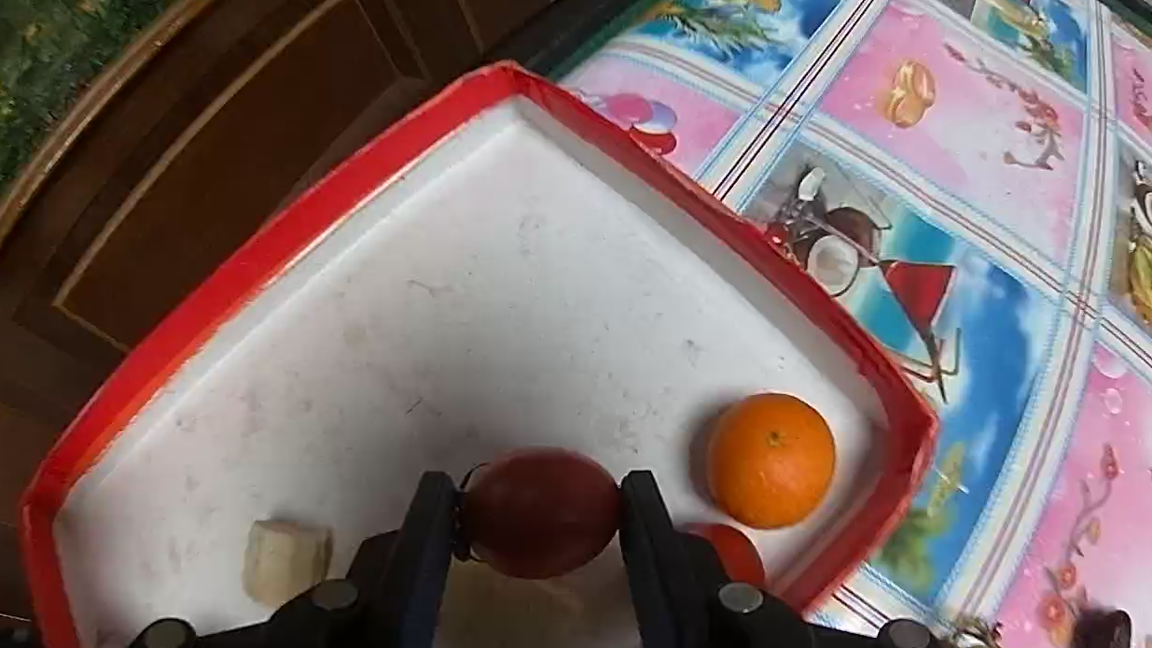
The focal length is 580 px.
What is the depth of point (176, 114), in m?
0.651
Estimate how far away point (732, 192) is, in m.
0.196
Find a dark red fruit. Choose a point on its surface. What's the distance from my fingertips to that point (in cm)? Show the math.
Where the fingertips would meet: at (537, 504), depth ~ 12.9 cm
Dark red fruit: at (545, 513), depth ~ 10.9 cm
Forward = object depth - fingertip depth = 10.9 - 12.9 = -2.0 cm
Right of the fingertips ~ 0.1 cm
Down from the fingertips ~ -0.4 cm
Distance = sqrt(forward**2 + right**2 + down**2) = sqrt((-2.0)**2 + 0.1**2 + (-0.4)**2) = 2.0 cm
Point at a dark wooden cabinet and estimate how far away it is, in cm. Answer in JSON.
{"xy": [215, 55], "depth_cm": 64.8}
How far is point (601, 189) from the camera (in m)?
0.203
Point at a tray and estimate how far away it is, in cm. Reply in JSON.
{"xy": [239, 280], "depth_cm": 19.8}
